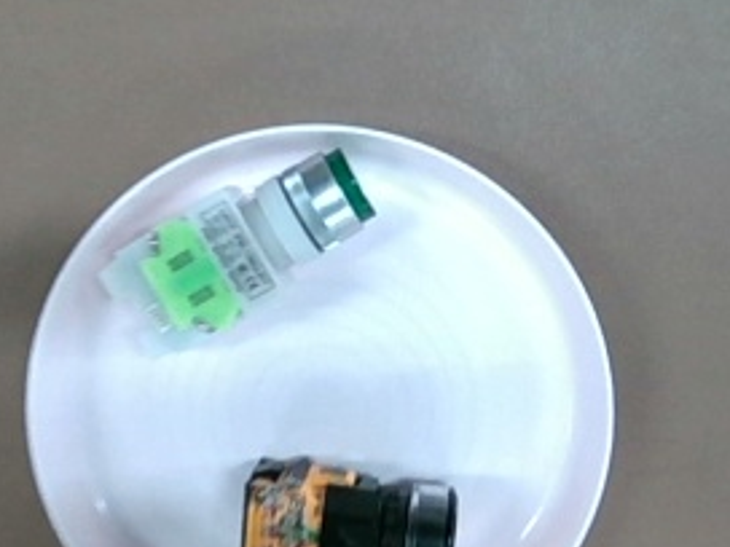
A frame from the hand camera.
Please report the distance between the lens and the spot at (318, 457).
34.2 cm, roughly.

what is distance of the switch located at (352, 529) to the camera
31.7 cm, roughly.

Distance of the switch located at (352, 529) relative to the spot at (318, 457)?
About 3.3 cm.

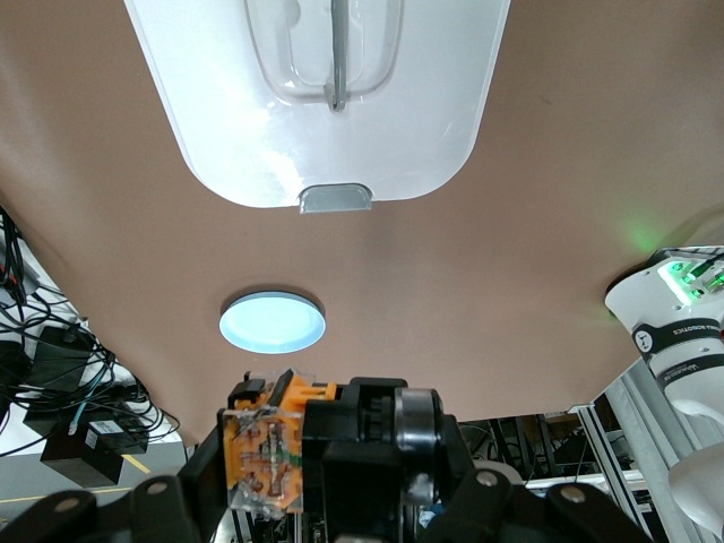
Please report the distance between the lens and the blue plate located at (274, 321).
79.4 cm, roughly.

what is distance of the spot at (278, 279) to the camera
71.5 cm, roughly.

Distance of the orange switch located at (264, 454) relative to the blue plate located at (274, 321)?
About 67.8 cm.

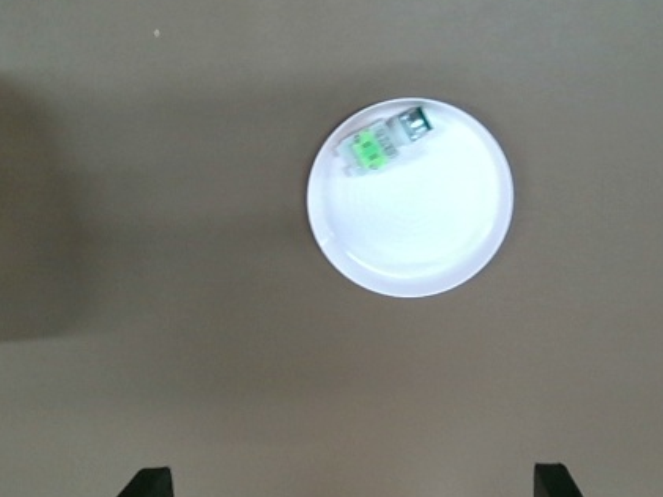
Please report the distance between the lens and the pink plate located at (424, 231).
56.9 cm, roughly.

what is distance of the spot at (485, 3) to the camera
50.5 cm, roughly.

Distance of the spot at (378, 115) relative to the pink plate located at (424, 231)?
About 11.7 cm.

